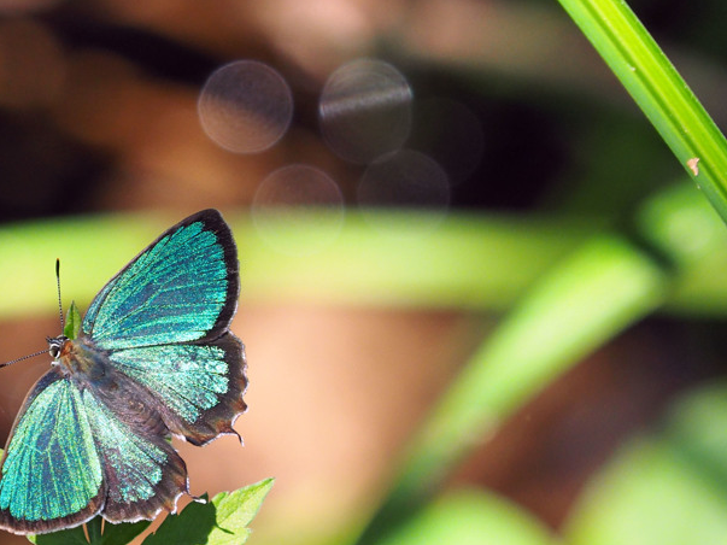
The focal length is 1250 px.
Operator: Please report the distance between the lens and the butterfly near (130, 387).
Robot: 4.7 inches.
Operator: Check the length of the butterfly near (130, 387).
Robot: 1.4 inches.
